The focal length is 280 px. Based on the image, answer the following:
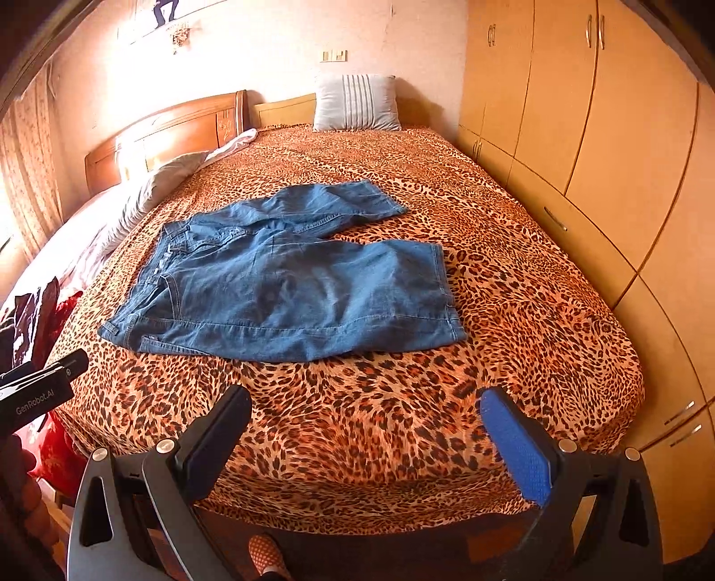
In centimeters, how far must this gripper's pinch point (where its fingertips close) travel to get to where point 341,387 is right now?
19.3

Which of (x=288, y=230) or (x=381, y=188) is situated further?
(x=381, y=188)

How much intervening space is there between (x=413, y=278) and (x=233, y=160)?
109.2 cm

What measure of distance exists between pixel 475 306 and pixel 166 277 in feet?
1.66

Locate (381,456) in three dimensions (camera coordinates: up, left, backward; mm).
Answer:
(-158, -19, -258)

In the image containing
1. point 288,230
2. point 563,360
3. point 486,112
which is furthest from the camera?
point 486,112

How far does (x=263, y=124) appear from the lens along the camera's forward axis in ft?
5.38

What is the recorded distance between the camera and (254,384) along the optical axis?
0.31 metres

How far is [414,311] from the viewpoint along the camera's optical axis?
36.5cm

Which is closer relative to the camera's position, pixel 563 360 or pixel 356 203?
pixel 563 360

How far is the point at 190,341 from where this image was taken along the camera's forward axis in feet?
1.07

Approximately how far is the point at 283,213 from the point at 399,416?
0.48 meters

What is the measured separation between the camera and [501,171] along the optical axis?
3.742ft

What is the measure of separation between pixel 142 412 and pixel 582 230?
1173mm

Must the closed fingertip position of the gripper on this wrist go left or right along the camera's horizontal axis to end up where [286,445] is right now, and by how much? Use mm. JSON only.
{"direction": "left", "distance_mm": 84}

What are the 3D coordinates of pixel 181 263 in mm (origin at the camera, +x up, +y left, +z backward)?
(78, 338, -424)

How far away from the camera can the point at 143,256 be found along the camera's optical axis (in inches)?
19.67

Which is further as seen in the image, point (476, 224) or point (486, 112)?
point (486, 112)

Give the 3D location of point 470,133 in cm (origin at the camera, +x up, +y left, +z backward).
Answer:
(110.2, -68.4, -141.0)

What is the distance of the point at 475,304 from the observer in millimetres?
406

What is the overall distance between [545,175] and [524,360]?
90.2 centimetres

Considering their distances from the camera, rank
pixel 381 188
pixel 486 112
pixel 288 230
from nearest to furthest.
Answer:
pixel 288 230, pixel 381 188, pixel 486 112

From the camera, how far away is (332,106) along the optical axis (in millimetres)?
1369

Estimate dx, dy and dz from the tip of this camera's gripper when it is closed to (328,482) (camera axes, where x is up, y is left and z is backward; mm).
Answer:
(-149, 38, -116)

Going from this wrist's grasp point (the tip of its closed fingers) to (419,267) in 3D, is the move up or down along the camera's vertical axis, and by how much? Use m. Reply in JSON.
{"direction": "up", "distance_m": 0.096}

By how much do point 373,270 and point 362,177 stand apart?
0.48m

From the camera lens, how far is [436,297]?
38.7 centimetres
